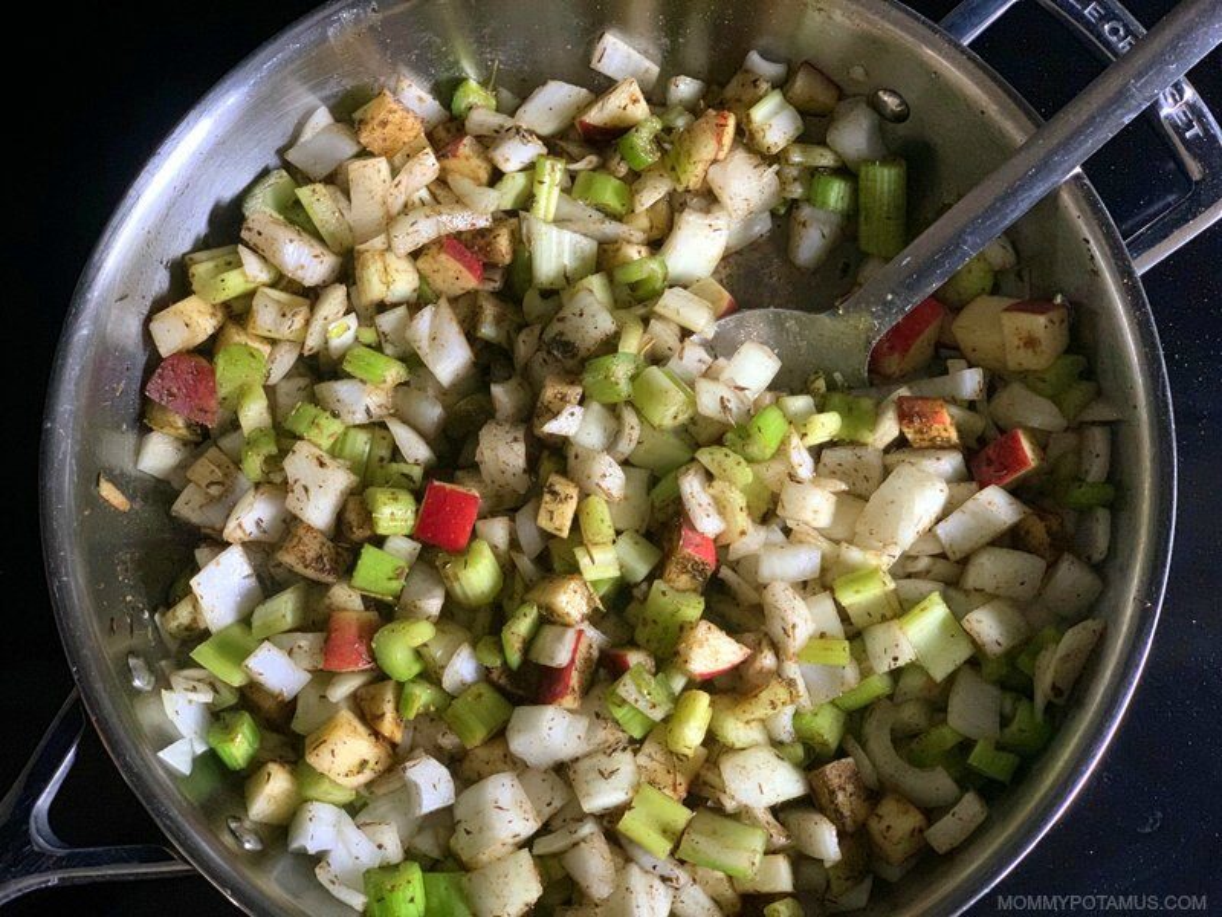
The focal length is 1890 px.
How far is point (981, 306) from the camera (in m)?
0.50
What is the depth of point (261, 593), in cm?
49.2
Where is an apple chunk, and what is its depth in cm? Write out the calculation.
Position in the image: (909, 341)
Edge pixels: (877, 375), (941, 304)
Span in pixels = √((941 - 877)² + (375 - 304)²) = 96 px
Real span ≈ 2.5 cm
Depth = focal length × real span / span in pixels = 1890 × 2.5 / 96 = 49.2 cm
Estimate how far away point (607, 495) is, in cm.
47.5
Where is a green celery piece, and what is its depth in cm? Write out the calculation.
Position in the image: (723, 844)
Edge pixels: (683, 835), (762, 855)
Span in pixels = √((762 - 683)² + (855 - 835)²) = 81 px
Real span ≈ 2.0 cm
Depth = focal length × real span / span in pixels = 1890 × 2.0 / 81 = 46.7 cm
